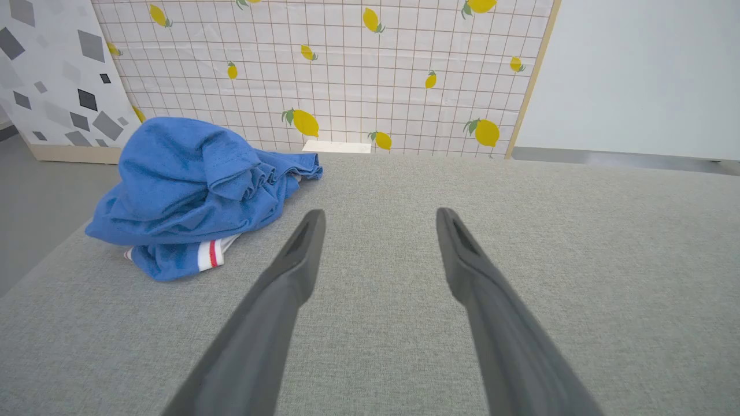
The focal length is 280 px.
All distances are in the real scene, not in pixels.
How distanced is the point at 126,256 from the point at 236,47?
0.745 meters

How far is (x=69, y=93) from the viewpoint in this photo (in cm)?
87.9

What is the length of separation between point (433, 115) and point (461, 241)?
2.807 feet

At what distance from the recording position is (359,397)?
0.550 feet

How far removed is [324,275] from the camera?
0.236 meters

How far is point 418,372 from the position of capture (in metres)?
0.179

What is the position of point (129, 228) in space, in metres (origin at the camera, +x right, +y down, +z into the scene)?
(-0.179, 0.023, 0.202)

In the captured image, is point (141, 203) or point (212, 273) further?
point (212, 273)

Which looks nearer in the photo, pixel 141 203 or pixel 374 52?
pixel 141 203

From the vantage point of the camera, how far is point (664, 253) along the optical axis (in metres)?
0.264

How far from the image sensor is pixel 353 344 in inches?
7.57

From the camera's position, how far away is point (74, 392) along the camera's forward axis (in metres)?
0.161

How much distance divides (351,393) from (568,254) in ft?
0.752

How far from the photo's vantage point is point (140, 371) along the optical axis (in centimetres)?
17.3

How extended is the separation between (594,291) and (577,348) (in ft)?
0.202

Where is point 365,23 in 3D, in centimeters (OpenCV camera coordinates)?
(-1.5, -46.2, 74.4)

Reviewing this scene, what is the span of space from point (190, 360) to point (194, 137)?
0.531 ft

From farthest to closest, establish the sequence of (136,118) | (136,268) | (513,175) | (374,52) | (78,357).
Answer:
1. (136,118)
2. (374,52)
3. (513,175)
4. (136,268)
5. (78,357)

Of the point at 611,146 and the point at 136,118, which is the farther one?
the point at 611,146

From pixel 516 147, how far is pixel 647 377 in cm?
107.2

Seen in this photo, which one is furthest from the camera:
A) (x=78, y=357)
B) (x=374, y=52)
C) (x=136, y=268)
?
(x=374, y=52)

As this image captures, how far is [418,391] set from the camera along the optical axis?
171 millimetres

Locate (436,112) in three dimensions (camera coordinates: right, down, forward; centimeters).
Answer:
(20.4, -26.4, 87.6)
